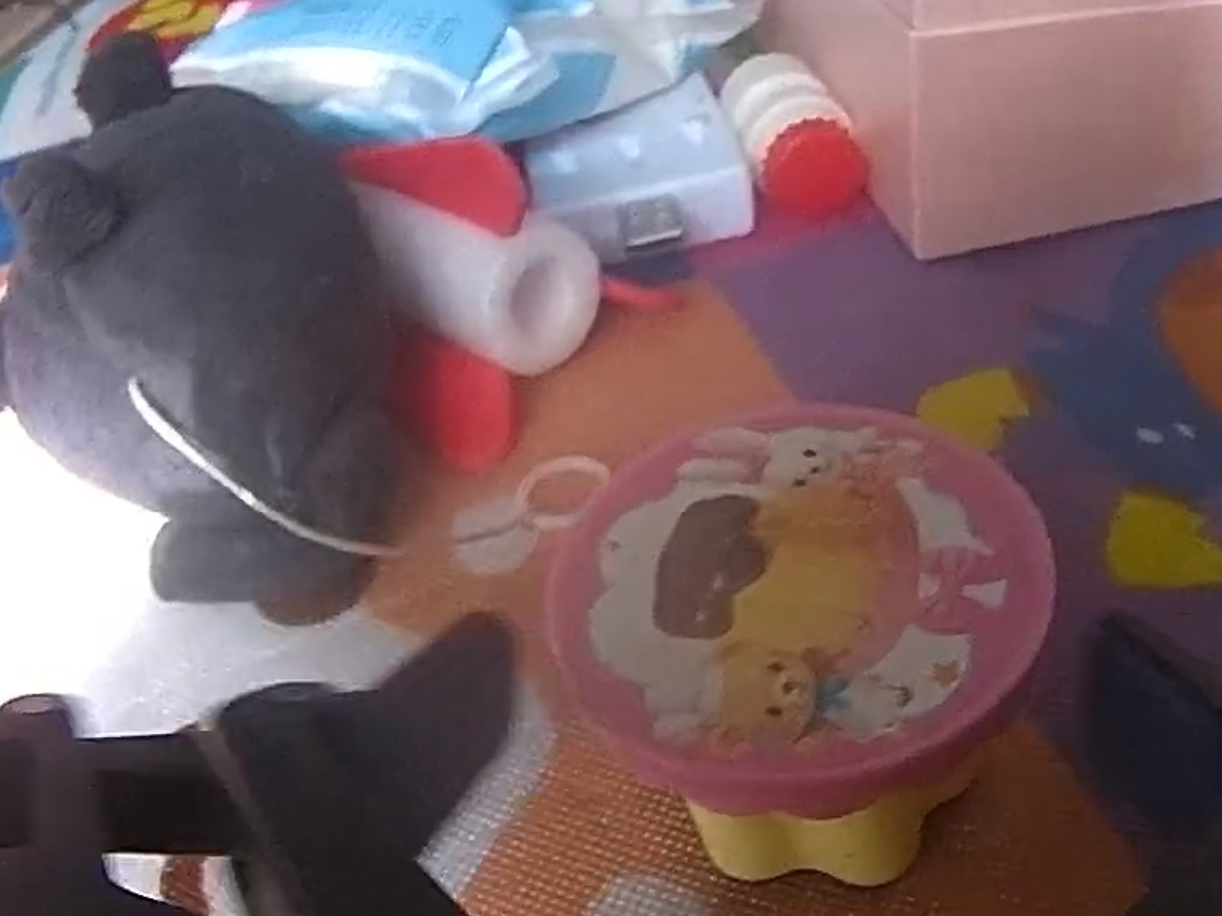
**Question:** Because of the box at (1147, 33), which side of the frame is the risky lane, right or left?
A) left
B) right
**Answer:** B

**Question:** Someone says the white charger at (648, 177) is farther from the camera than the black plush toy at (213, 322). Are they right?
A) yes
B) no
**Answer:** A

